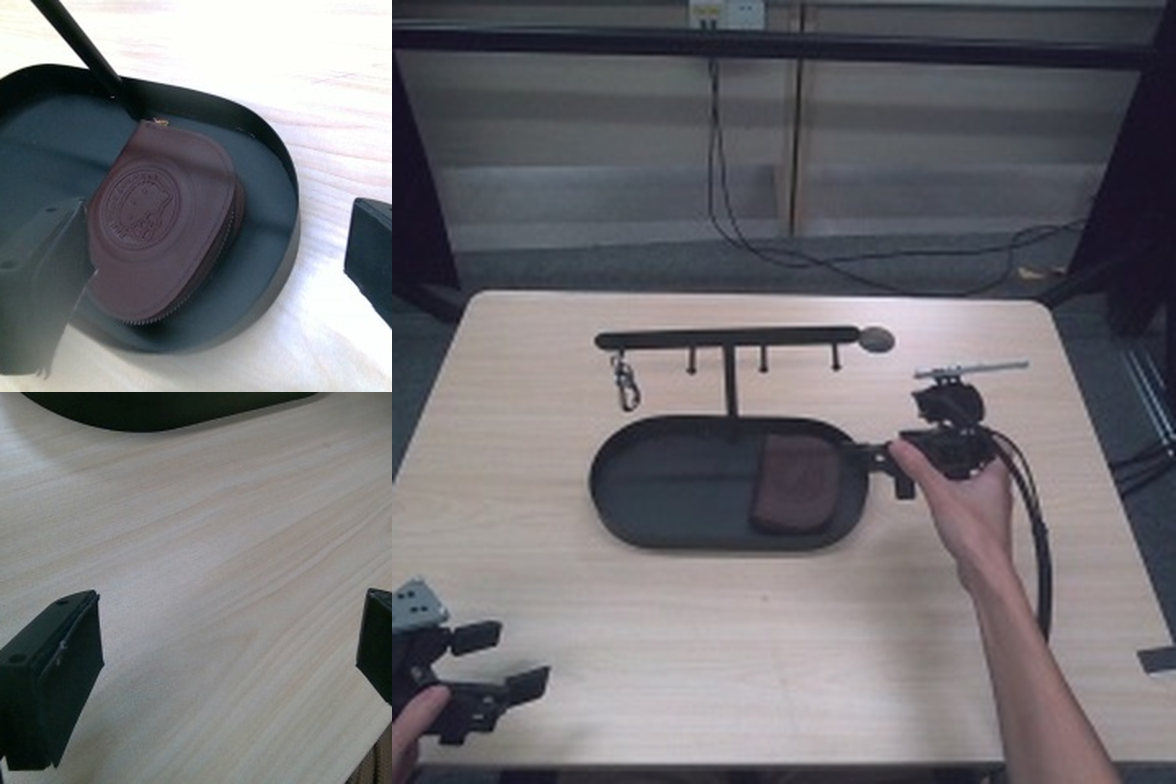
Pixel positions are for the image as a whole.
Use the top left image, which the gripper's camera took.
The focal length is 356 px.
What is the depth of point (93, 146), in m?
0.271
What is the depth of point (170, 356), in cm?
18.7
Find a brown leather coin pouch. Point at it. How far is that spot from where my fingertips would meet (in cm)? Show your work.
Where the fingertips would meet: at (214, 216), depth ≈ 11.2 cm
Brown leather coin pouch: at (162, 221), depth ≈ 18.7 cm
Ahead = object depth - fingertip depth = 18.7 - 11.2 = 7.5 cm
Right of the fingertips ≈ -2.1 cm
Down from the fingertips ≈ 0.7 cm
Distance = √(ahead² + right² + down²) = √(7.5² + (-2.1)² + 0.7²) = 7.8 cm
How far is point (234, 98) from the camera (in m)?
0.249
